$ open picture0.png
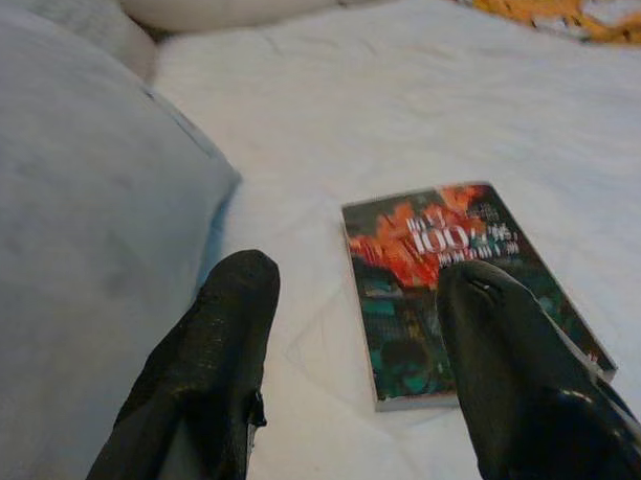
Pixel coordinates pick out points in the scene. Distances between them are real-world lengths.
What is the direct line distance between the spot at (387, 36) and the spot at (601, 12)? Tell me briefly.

Around 0.412 m.

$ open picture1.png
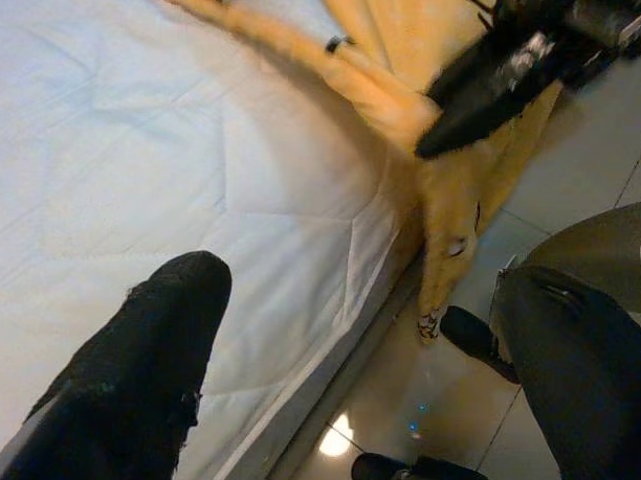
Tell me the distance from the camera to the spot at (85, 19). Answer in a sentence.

That's 0.348 m.

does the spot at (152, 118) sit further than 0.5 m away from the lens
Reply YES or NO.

NO

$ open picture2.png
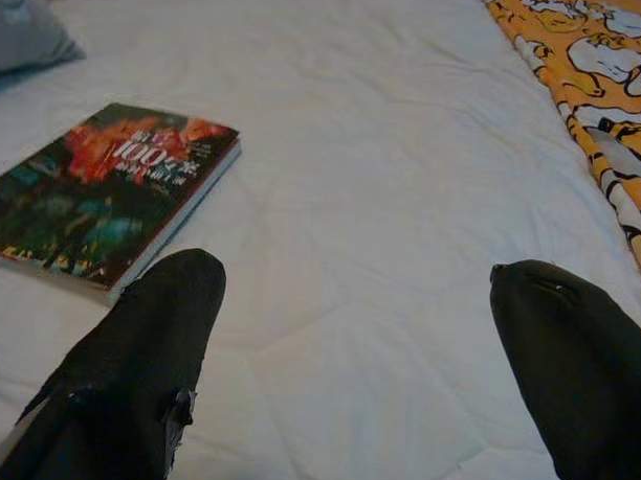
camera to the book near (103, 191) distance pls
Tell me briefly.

Somewhere near 0.349 m.

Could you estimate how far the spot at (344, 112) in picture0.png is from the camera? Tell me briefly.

0.626 m.

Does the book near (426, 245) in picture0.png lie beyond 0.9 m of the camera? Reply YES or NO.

NO

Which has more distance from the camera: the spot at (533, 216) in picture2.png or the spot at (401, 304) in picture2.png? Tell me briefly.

the spot at (533, 216) in picture2.png

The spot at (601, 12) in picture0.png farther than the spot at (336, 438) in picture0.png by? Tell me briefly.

Roughly 0.563 m.

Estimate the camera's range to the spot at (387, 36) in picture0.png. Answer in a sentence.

It's about 0.886 m away.

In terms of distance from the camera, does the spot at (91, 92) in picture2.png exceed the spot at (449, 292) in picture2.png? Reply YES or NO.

YES

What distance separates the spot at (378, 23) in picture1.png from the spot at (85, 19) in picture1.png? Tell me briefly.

About 0.235 m.

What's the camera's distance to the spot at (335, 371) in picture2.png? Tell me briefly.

0.291 m, roughly.

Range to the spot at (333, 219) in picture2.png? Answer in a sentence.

That's 0.388 m.

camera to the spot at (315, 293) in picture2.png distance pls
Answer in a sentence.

I'd estimate 0.329 m.

